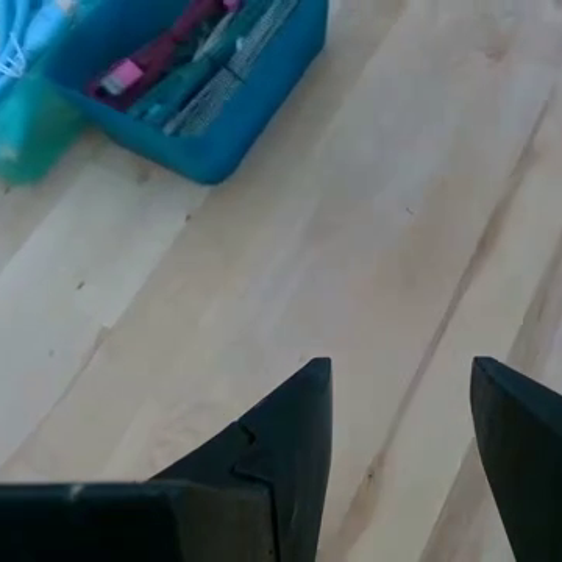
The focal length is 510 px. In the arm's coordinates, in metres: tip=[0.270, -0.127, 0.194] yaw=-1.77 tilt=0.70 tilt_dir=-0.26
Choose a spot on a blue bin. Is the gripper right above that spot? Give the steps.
Blue bin: at (195, 75)
Going straight down, the gripper lands at: (354, 435)
Gap right in the image ≈ -0.117 m
Gap up in the image ≈ 0.256 m
Image right, in the arm's axes = (cos(yaw), sin(yaw)) = (cos(-1.77), sin(-1.77)) = (-0.198, -0.980)
Image up, in the arm's axes = (-sin(yaw), cos(yaw)) = (0.980, -0.198)
Move = gap right × image right + gap up × image up = -0.117 × (-0.198, -0.980) + 0.256 × (0.980, -0.198) = (0.274, 0.064) m
New position = tip + move = (0.270, -0.127) + (0.274, 0.064) = (0.544, -0.063) m
Length of the move = √(0.274² + 0.064²) = 0.281 m
Lined up (within 0.02 m)? 0.281 ≥ 0.02, so no
